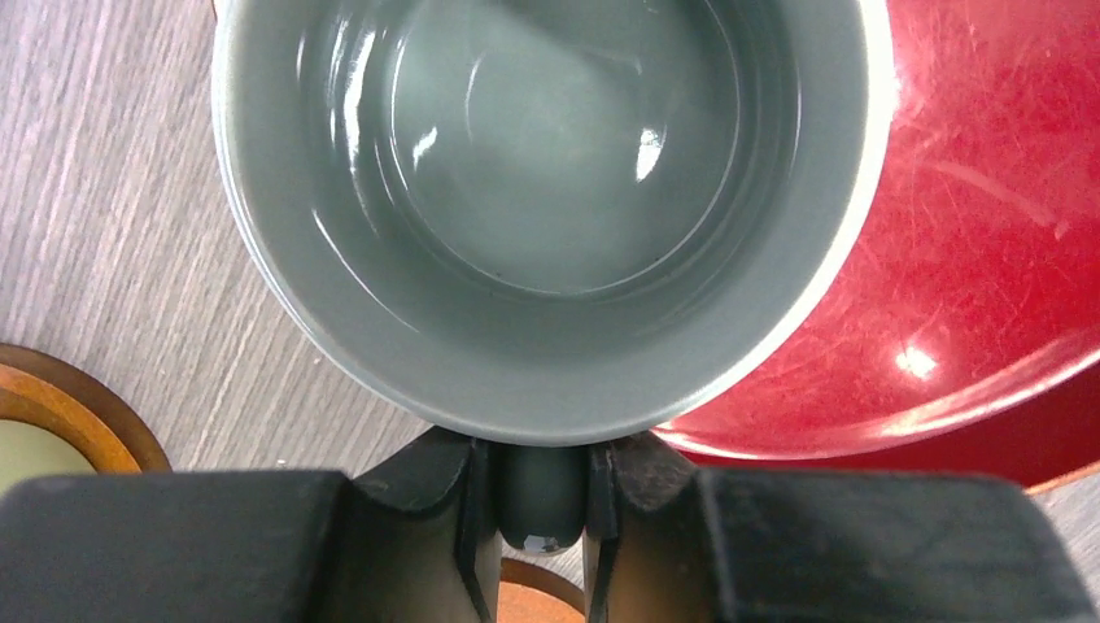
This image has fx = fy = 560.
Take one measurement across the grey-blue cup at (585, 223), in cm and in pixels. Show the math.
Physical size ~ 9.0 cm
Opposite edges: (239, 223), (861, 223)
Size in the image = 861 - 239 = 622 px
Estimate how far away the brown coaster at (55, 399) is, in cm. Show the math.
Physical size ~ 2.2 cm
Opposite edges: (67, 440), (98, 383)
Size in the image = sqrt((98 - 67)**2 + (440 - 383)**2) = 65 px
Distance = focal length * physical size / size in the image = 560 * 2.2 / 65 = 19.0 cm
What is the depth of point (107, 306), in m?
0.18
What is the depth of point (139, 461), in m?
0.19
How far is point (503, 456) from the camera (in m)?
0.10
